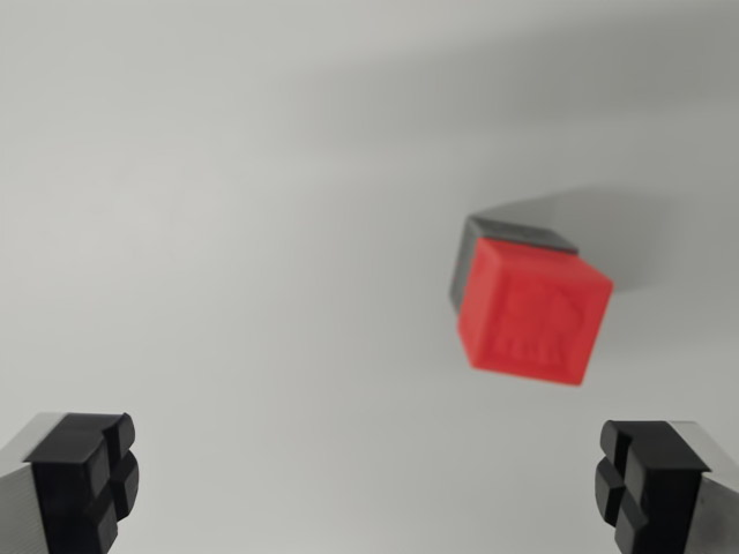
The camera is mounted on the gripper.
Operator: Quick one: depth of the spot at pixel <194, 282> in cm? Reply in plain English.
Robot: 37.8 cm from the camera.
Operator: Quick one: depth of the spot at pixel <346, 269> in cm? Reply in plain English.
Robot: 37.7 cm from the camera.
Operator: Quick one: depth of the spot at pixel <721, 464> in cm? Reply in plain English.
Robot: 9.1 cm from the camera.
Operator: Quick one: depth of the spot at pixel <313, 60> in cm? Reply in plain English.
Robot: 34.2 cm from the camera.
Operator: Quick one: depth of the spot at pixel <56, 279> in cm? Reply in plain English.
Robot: 37.6 cm from the camera.
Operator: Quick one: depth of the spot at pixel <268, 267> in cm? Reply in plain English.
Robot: 37.6 cm from the camera.
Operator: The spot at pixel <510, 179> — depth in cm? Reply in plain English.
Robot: 36.3 cm or so.
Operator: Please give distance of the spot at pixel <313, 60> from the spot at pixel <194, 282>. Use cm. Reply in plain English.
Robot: 15.7 cm or so.
